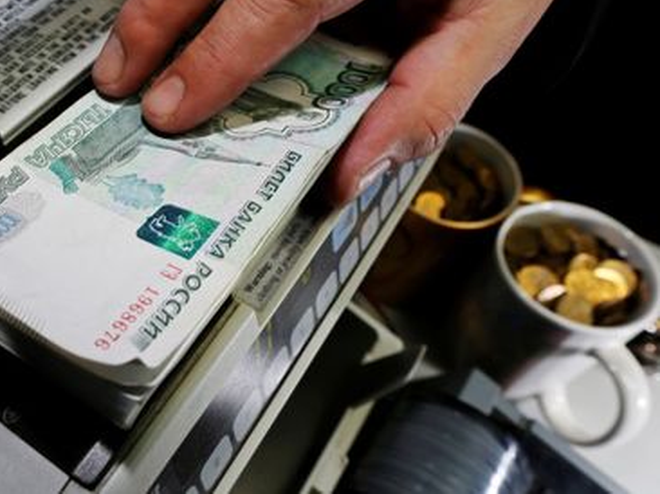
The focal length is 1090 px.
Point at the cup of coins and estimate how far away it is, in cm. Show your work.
Pixel: (444, 228)
Edges: (388, 320), (496, 141)
Size in the image = sqrt((496 - 388)**2 + (320 - 141)**2) = 209 px
Real size ~ 9.2 cm
Distance = focal length * real size / size in the image = 1090 * 9.2 / 209 = 48.0 cm
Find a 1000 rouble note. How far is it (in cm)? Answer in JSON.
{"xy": [143, 213], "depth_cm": 28.7}
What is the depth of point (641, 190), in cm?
52.7
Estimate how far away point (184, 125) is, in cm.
30.4
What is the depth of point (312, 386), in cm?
44.5
